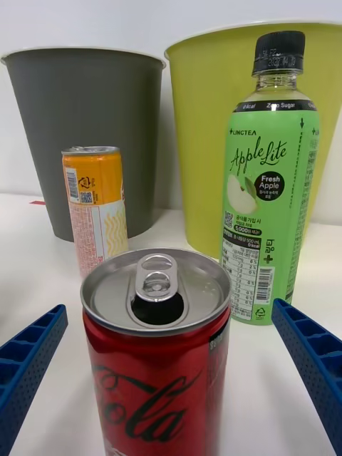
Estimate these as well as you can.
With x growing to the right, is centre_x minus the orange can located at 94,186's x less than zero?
no
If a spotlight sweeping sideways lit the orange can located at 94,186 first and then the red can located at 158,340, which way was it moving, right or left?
right
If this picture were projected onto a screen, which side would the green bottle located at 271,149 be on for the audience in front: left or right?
right
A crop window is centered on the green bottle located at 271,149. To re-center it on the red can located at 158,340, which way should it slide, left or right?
left
